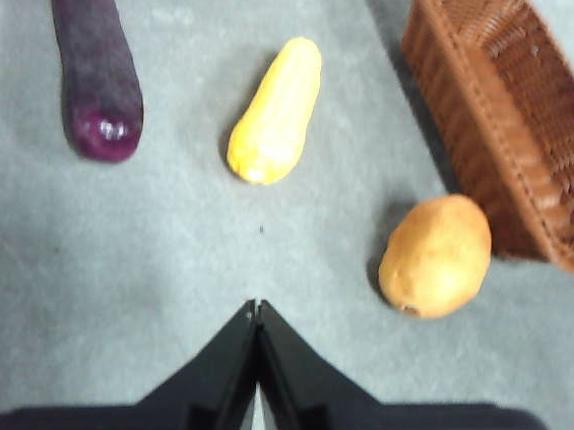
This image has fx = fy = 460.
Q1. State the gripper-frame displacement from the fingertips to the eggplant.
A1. 81 millimeters left, 59 millimeters up and 134 millimeters forward

